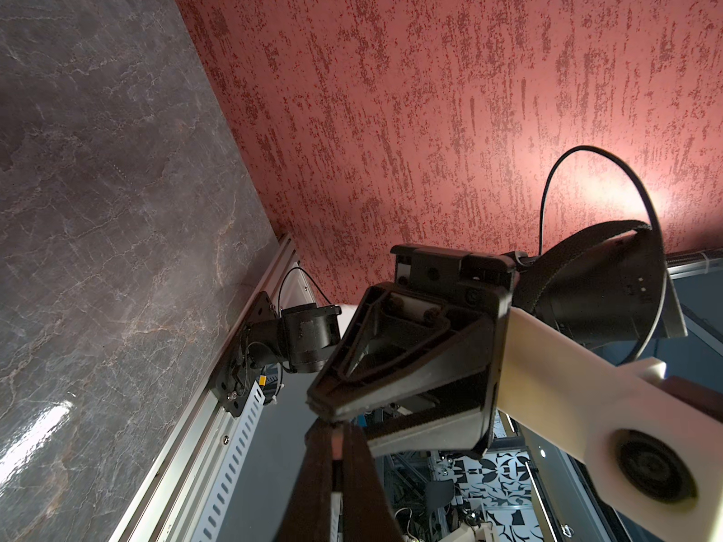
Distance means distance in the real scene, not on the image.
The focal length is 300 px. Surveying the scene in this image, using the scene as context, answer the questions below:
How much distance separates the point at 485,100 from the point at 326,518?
2.196 ft

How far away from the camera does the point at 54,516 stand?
20.2cm

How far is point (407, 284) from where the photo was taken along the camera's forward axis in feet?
0.58

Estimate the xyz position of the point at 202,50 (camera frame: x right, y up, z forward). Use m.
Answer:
(-0.303, 0.391, 0.550)

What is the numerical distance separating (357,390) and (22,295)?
272 millimetres

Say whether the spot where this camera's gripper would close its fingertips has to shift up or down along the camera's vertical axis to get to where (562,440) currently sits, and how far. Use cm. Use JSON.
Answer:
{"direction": "down", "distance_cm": 2.2}

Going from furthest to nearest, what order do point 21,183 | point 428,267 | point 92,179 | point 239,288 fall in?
1. point 239,288
2. point 92,179
3. point 21,183
4. point 428,267

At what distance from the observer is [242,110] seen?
23.60 inches

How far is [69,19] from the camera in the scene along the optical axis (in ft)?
0.94

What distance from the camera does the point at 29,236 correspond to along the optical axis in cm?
21.8

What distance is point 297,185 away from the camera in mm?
670

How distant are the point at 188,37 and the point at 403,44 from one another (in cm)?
36.7

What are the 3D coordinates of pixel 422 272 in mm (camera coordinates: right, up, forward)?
(33, -1, 174)

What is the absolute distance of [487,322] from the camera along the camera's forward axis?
0.14m

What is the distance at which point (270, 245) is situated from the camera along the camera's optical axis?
0.62 m

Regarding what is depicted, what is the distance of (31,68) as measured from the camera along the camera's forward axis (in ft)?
0.80

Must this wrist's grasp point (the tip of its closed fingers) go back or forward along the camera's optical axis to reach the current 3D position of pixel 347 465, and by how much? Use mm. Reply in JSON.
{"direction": "back", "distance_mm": 19}

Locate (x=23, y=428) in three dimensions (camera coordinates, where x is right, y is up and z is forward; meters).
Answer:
(-0.238, -0.104, 0.195)

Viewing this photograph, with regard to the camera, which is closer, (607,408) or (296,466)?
(607,408)

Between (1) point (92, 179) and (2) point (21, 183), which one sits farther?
(1) point (92, 179)

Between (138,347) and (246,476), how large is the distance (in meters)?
0.23

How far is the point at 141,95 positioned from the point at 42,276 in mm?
253

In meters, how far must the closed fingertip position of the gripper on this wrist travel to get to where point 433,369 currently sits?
0.05

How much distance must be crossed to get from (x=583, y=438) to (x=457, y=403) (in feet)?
0.16

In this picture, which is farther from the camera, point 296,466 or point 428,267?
point 296,466

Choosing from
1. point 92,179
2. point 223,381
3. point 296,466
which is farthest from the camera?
point 296,466

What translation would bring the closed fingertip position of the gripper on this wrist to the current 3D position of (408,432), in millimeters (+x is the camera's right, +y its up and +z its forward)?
(26, -11, 28)
